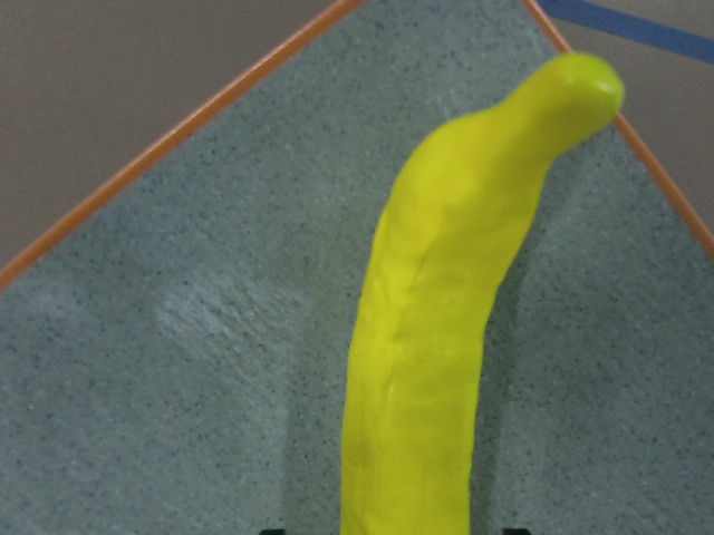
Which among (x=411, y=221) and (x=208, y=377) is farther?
(x=208, y=377)

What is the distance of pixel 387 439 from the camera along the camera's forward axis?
13.1cm

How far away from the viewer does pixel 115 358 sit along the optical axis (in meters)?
0.143

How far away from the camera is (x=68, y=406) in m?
0.140

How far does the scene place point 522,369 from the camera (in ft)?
0.555

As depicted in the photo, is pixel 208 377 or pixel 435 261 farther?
pixel 208 377

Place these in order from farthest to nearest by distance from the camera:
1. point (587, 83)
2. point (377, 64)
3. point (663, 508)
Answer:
point (663, 508), point (377, 64), point (587, 83)

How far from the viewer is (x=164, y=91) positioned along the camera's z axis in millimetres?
192

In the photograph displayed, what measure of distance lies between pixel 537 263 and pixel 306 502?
10.3 centimetres

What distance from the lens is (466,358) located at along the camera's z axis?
13.6cm

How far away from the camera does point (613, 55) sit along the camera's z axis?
0.694ft

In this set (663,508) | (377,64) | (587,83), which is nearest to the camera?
(587,83)

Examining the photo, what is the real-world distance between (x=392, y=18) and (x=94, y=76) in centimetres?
11.5

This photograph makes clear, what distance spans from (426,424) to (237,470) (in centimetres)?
6.2

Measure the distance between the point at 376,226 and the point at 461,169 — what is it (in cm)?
3.6

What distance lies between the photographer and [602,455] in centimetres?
16.9

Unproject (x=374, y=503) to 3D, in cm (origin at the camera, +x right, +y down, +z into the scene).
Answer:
(0.4, 6.0, 13.2)

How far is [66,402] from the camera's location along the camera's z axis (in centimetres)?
14.0

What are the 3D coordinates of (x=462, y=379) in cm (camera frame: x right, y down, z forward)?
(2.8, 2.9, 13.5)

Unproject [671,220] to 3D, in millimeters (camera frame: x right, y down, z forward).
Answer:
(95, -15, 156)

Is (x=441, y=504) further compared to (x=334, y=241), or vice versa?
(x=334, y=241)

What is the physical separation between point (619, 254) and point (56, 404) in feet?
0.553

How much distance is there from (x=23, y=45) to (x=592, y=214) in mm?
205
